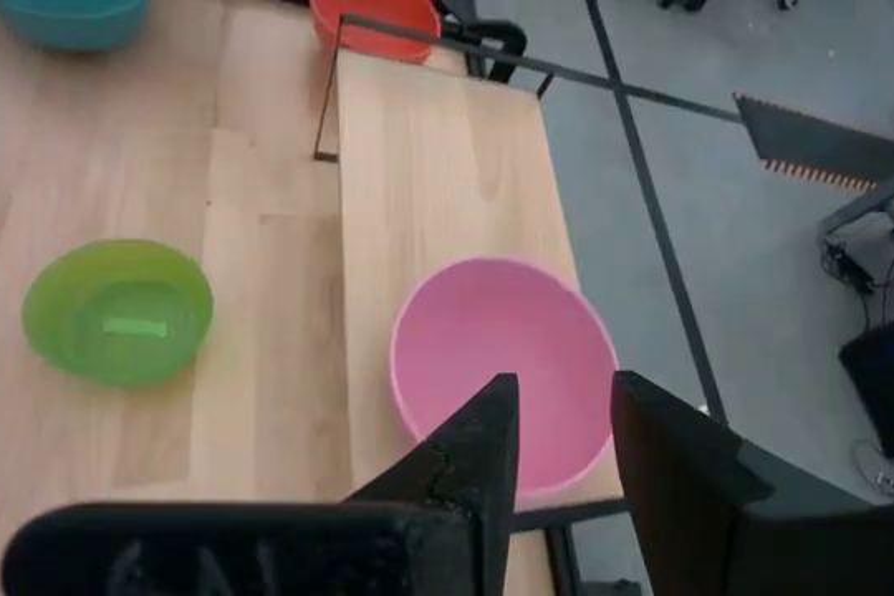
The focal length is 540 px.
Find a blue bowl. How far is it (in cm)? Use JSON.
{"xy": [57, 30], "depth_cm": 47.4}
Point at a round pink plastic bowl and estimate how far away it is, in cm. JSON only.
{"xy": [492, 320], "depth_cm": 37.4}
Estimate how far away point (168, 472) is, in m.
0.409
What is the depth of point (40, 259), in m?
0.432
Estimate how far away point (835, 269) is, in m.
2.398
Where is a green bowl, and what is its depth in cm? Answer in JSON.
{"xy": [120, 300], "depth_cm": 44.1}
